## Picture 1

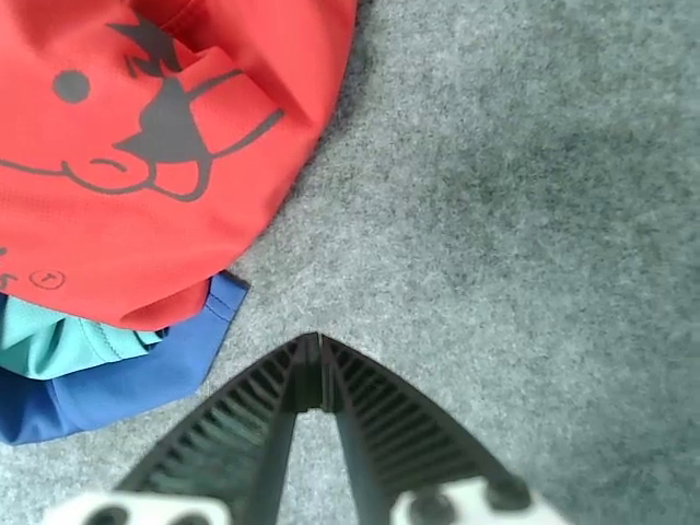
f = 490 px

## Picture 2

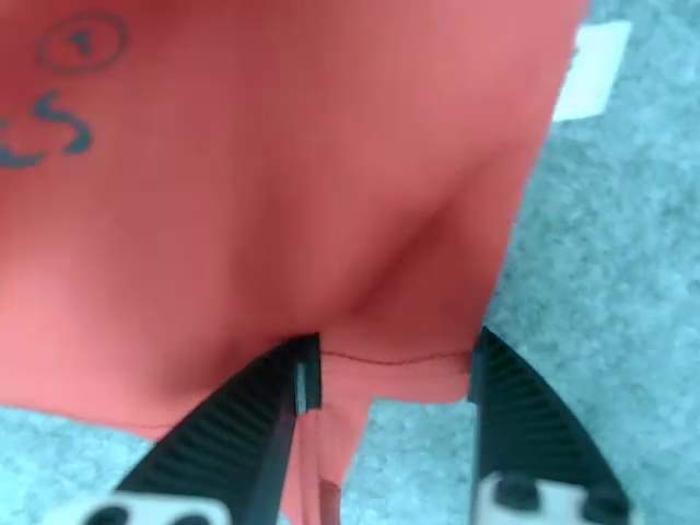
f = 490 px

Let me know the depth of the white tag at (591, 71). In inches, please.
4.3 inches
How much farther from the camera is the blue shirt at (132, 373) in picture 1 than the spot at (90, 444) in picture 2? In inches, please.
3.2 inches
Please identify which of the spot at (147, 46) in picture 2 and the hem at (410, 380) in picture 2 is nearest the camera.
the spot at (147, 46) in picture 2
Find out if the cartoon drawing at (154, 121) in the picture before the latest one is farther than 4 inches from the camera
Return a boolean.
true
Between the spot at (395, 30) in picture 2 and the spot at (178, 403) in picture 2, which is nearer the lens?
the spot at (395, 30) in picture 2
